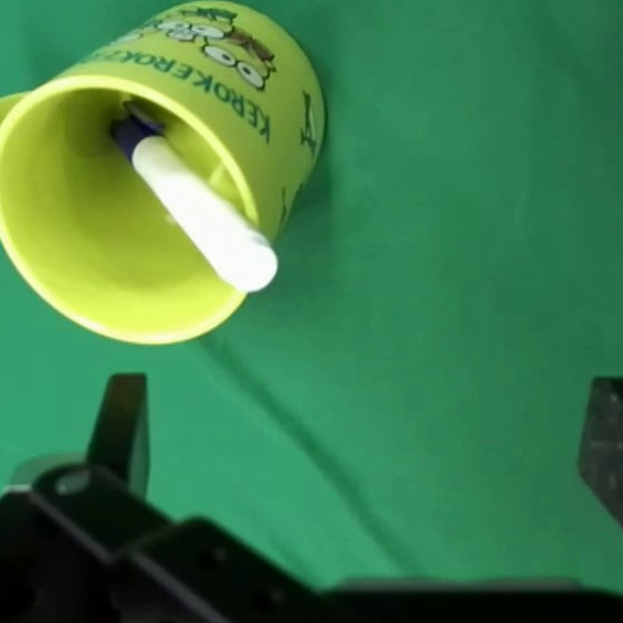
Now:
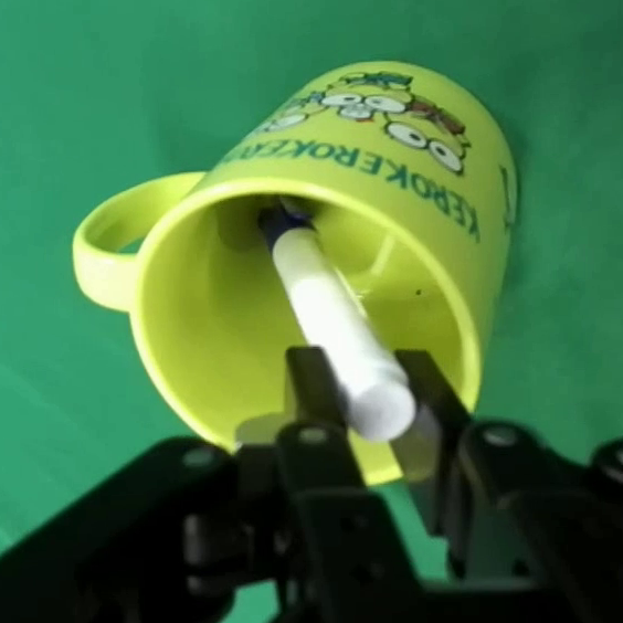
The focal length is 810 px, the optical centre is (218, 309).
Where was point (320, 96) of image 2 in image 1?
[158, 22]
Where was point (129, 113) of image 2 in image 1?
[5, 34]
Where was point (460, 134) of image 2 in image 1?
[268, 60]
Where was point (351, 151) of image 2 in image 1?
[169, 61]
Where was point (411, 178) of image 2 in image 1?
[214, 85]
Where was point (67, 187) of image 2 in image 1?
out of view
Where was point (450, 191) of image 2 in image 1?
[247, 100]
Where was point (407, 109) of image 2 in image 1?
[225, 37]
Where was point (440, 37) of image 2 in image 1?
out of view
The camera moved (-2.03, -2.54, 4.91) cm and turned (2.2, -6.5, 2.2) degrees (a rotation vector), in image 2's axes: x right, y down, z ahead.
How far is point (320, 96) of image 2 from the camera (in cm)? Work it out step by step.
Match in image 1: (158, 22)
Lens distortion: small
With the camera's turn undone = (158, 22) rotated by (-2.2, 6.5, -2.2) degrees = (240, 58)
Shift in x = 240 - 320 = -80 px
Pixels from centre = 240 - 218 = 22 px
Depth = (focal length · move right - pixels from centre · move ahead) / shift = (810 · (-2.03) - 22 · 4.91) / (-80) = (-1644.3 - 108.02) / (-80) = -1752.32 / (-80) = 21.9 cm
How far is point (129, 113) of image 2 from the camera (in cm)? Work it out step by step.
Match in image 1: (5, 34)
Lens distortion: small
With the camera's turn undone = (5, 34) rotated by (-2.2, 6.5, -2.2) degrees = (93, 81)
Shift in x = 93 - 129 = -36 px
Pixels from centre = 93 - 218 = -125 px
Depth = (focal length · move right - pixels from centre · move ahead) / shift = (810 · (-2.03) - (-125) · 4.91) / (-36) = (-1644.3 - (-613.75)) / (-36) = -1030.55 / (-36) = 28.6 cm
